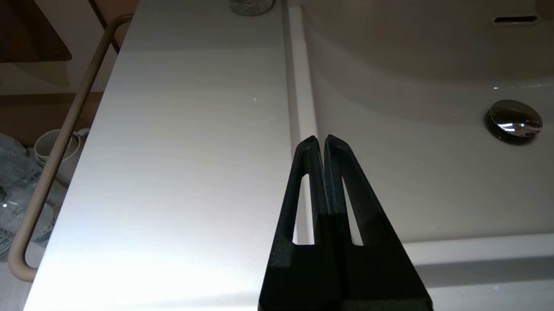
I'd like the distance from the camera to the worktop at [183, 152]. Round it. 0.33 meters
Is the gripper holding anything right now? No, the gripper's black fingers are closed together with nothing visible between them.
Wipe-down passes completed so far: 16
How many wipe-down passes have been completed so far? So far, 16 wipe-down passes have been completed.
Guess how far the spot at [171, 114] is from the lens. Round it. 0.37 meters
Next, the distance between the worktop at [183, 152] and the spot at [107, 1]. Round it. 0.37 meters
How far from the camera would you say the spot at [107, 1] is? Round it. 0.54 meters
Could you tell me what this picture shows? A black two-fingered gripper reaches over the edge of a white counter beside a pale sink with a shiny drain plug, with a beige rail, a white mug and some clear plastic items off to the left.
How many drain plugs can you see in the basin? There is one shiny, round drain plug.
